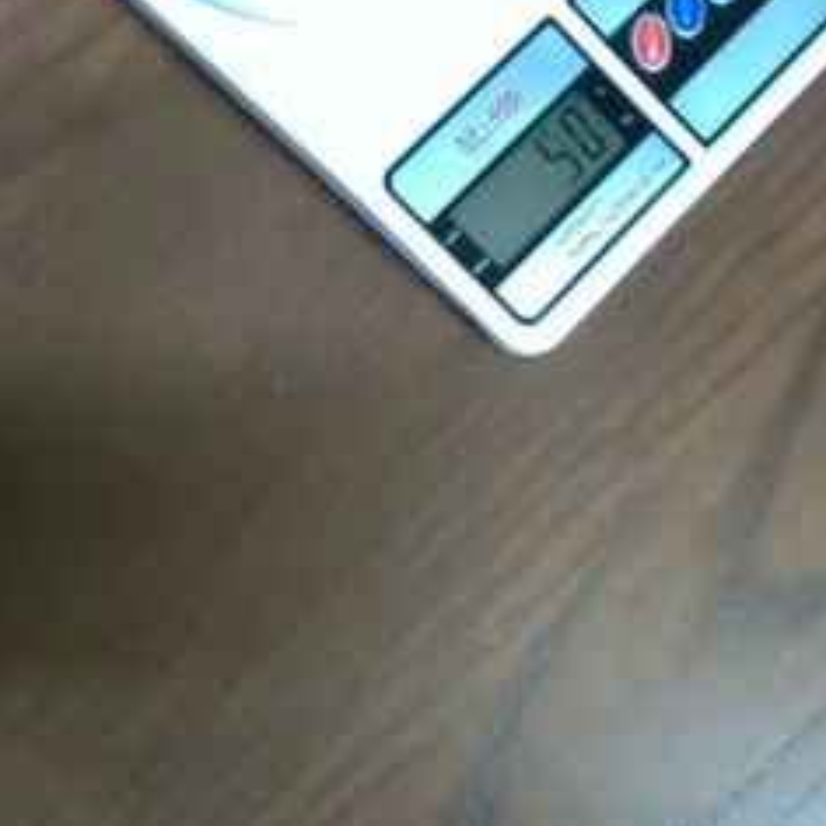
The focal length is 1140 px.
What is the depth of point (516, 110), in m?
0.305
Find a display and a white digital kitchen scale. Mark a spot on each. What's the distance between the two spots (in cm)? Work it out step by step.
Display: pixel (568, 148), depth ~ 30.8 cm
White digital kitchen scale: pixel (523, 92), depth ~ 30.6 cm
Gap across the image ~ 1.9 cm
Depth gap = 30.8 - 30.6 = 0.2 cm
Total distance = sqrt(gap across the image**2 + depth gap**2) = sqrt(1.9**2 + 0.2**2) = 1.9 cm
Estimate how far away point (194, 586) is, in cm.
30.0
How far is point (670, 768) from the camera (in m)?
0.311
